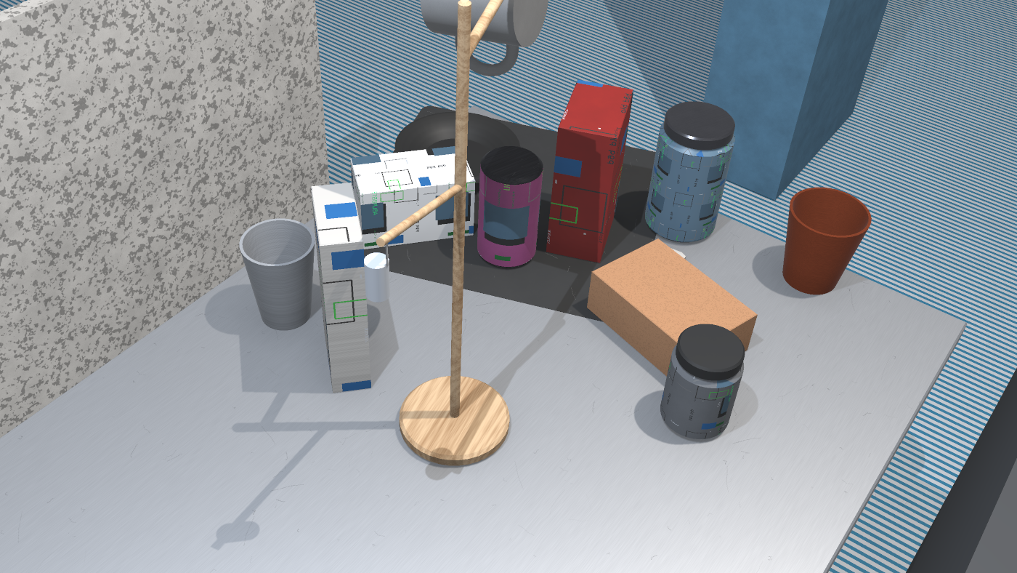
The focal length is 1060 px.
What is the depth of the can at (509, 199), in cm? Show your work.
Real size ≈ 13.3 cm
Endpoints: (506, 267), (512, 146)
Size in pixels = √((512 - 506)² + (267 - 146)²) = 121 px
Depth = focal length · real size / size in pixels = 1060 · 13.3 / 121 = 116.5 cm
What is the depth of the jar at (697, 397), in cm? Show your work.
Real size ≈ 10.9 cm
Endpoints: (688, 437), (716, 325)
Size in pixels = √((716 - 688)² + (437 - 325)²) = 115 px
Depth = focal length · real size / size in pixels = 1060 · 10.9 / 115 = 100.5 cm
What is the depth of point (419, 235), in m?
1.189
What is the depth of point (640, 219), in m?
1.247
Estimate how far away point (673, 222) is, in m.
1.196
